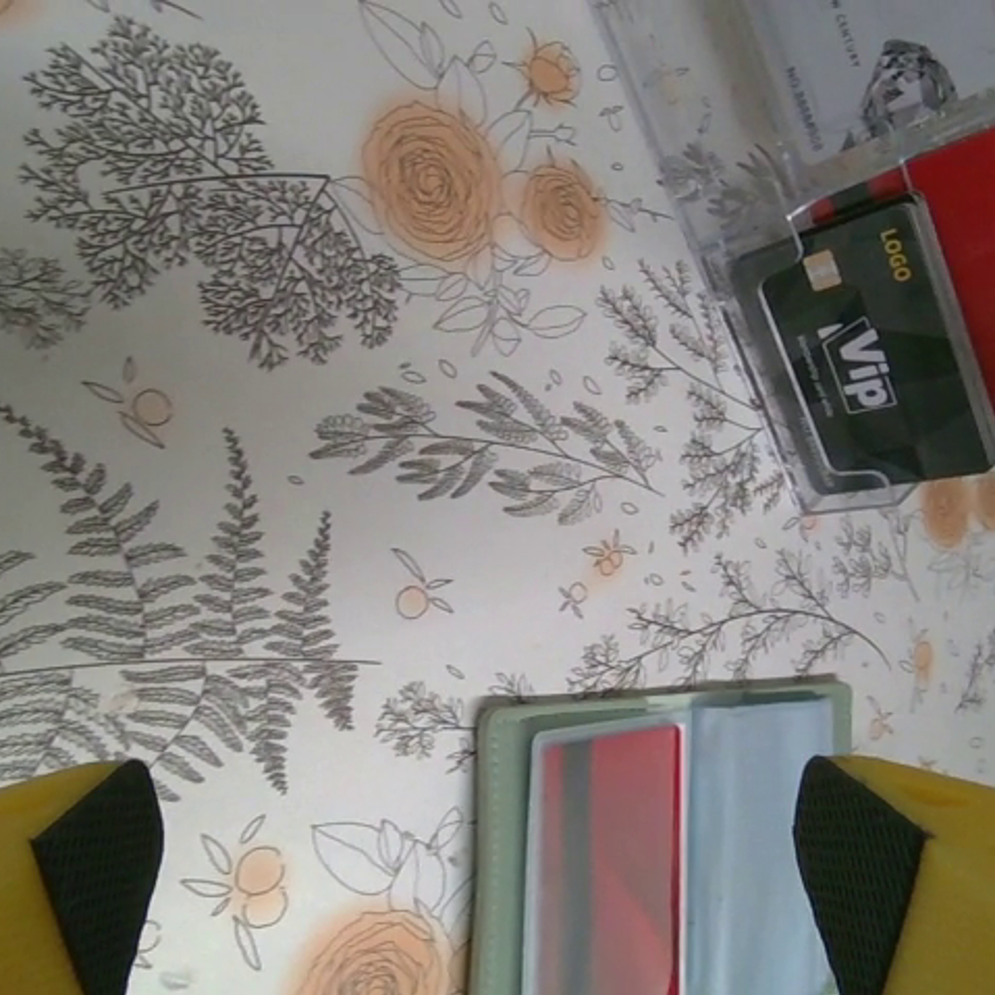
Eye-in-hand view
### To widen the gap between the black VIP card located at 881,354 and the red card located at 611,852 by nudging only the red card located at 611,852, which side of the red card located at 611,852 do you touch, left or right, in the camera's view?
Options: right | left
right

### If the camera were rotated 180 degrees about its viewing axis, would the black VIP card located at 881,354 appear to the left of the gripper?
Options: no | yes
yes

